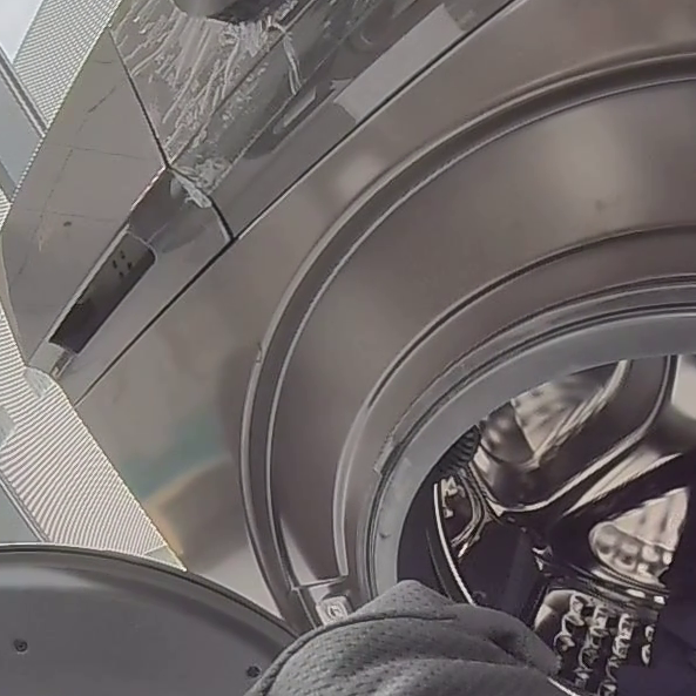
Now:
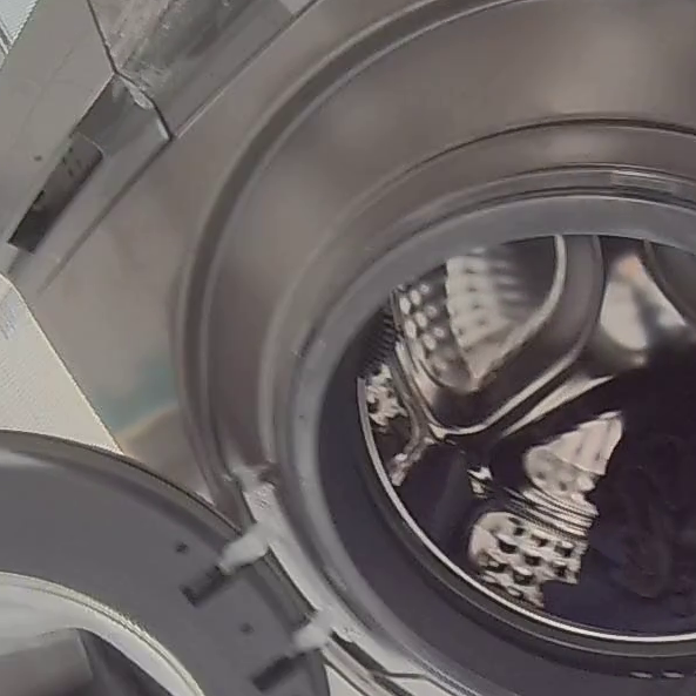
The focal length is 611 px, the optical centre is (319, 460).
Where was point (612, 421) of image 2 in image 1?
[680, 495]
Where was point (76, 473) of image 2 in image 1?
[139, 595]
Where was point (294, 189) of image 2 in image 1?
[376, 298]
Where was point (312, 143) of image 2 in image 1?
[398, 249]
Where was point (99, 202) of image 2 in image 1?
[151, 305]
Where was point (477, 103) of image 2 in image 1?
[591, 207]
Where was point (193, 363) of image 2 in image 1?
[258, 475]
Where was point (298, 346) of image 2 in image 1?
[380, 464]
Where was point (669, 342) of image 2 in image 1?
out of view
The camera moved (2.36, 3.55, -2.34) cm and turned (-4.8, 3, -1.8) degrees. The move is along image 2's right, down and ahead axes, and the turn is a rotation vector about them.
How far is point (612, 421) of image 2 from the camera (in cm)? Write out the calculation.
In image 1: (680, 495)
Lens distortion: too large to triangulate
Depth by eye ~ 52.0 cm
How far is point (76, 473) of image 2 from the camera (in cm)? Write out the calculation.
In image 1: (139, 595)
Lens distortion: too large to triangulate
Depth by eye ~ 34.1 cm
